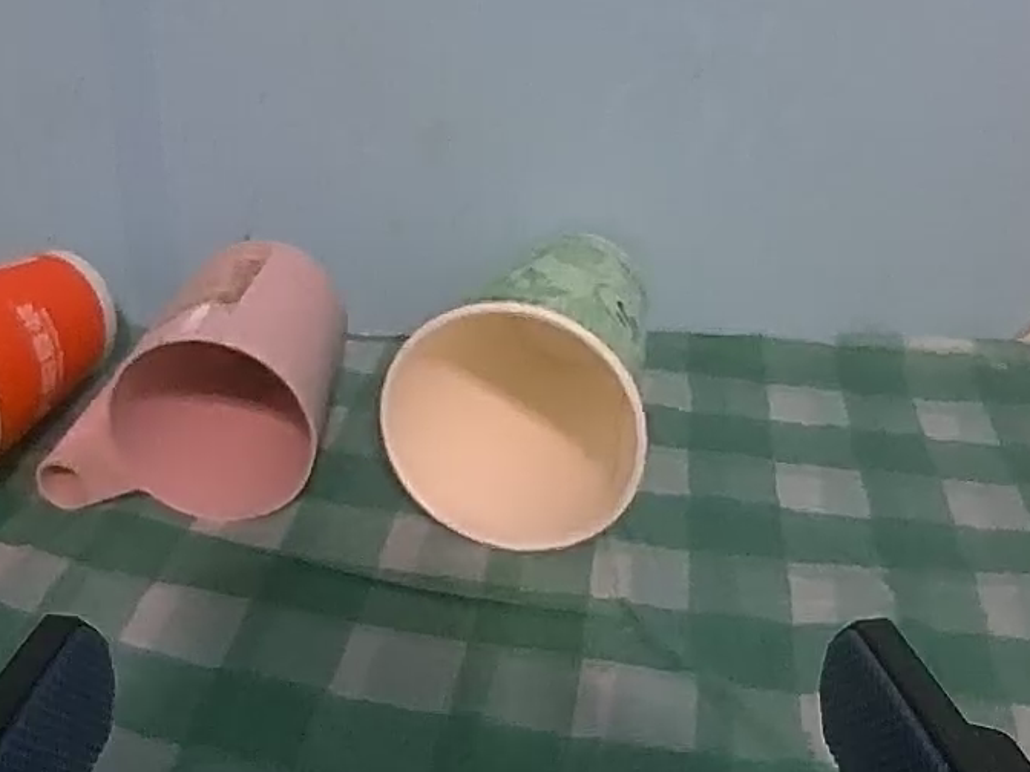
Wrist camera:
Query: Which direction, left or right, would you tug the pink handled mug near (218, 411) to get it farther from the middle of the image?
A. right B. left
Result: B
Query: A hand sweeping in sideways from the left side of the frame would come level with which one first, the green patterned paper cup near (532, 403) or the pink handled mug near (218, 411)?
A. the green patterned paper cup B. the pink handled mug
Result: B
